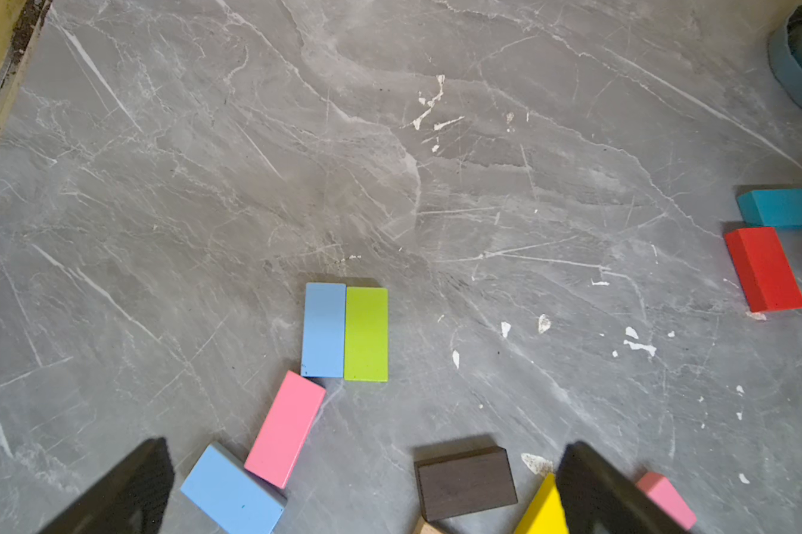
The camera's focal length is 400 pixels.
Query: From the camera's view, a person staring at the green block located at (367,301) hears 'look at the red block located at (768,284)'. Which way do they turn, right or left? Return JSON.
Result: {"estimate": "right"}
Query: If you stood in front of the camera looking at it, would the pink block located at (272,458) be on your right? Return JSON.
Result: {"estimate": "yes"}
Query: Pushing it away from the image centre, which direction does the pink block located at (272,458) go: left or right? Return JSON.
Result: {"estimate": "left"}
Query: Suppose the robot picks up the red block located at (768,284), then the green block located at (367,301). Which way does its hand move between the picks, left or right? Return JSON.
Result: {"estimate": "left"}
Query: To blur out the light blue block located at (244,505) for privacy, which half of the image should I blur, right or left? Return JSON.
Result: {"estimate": "left"}
